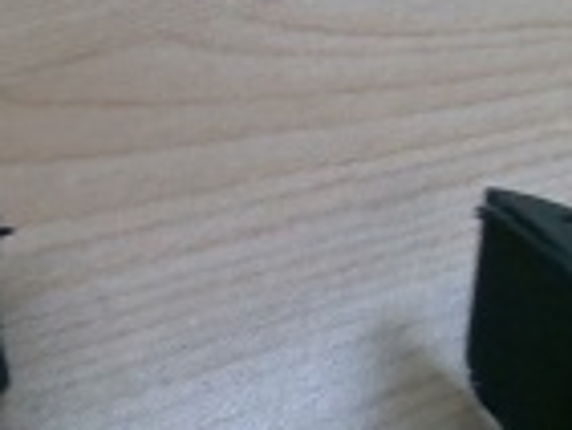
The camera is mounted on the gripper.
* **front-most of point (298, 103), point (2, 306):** point (2, 306)
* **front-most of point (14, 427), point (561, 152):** point (14, 427)
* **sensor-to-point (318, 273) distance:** 11.7 centimeters
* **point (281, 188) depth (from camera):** 12.2 centimeters
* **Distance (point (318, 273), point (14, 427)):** 4.3 centimeters
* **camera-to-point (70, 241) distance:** 11.2 centimeters
